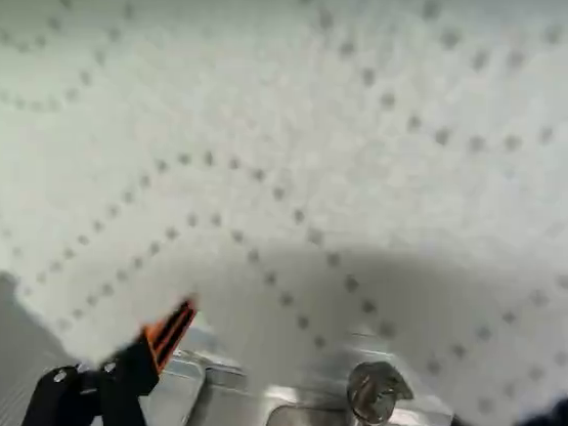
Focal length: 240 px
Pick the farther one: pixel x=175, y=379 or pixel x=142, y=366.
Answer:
pixel x=175, y=379
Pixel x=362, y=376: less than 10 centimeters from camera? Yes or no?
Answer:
no
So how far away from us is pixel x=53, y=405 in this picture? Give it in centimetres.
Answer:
9.1
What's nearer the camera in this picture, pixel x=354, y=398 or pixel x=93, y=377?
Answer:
pixel x=93, y=377
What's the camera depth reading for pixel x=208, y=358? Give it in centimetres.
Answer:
44.3
